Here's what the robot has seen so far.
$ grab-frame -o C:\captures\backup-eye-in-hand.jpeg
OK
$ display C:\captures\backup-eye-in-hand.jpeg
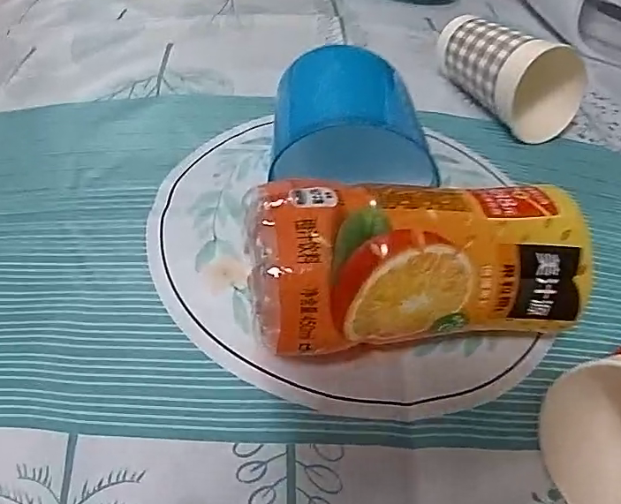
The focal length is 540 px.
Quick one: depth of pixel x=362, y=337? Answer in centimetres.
18.3 cm
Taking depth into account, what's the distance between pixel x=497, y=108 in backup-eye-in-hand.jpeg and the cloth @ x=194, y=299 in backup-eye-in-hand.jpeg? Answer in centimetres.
22.2 cm
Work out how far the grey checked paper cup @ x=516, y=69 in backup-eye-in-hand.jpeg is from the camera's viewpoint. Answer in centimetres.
29.2 cm
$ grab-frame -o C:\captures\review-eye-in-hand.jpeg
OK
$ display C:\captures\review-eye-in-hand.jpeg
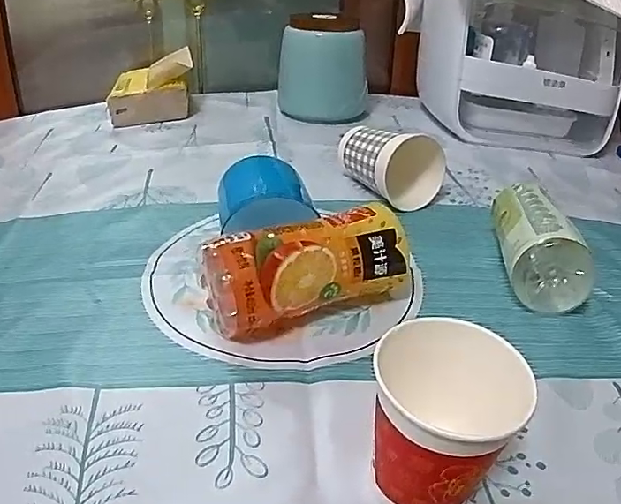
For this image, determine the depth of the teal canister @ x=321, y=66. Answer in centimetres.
63.4 cm
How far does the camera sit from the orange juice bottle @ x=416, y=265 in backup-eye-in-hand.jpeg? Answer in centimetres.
17.5 cm
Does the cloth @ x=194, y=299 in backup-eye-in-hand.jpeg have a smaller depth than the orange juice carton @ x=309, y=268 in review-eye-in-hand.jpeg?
yes
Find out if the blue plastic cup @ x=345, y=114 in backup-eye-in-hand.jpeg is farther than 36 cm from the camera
no
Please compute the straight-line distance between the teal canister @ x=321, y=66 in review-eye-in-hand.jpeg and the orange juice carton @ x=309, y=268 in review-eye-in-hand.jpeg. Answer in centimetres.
39.5 cm
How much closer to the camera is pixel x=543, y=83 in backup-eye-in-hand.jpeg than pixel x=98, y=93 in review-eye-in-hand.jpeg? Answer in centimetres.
47.8 cm
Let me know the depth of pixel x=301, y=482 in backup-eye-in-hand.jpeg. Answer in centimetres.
17.0 cm
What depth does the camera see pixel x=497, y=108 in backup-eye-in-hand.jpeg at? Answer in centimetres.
32.0 cm
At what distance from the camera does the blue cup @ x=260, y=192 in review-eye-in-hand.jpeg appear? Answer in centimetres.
37.3 cm
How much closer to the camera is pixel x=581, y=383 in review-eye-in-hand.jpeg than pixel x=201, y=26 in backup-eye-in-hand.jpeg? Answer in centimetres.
9.3 cm
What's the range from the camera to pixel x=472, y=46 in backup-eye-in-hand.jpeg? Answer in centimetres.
32.5 cm
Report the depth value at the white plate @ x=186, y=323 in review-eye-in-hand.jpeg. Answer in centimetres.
34.2 cm
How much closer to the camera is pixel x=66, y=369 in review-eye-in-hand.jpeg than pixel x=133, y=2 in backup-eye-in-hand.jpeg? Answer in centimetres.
14.8 cm
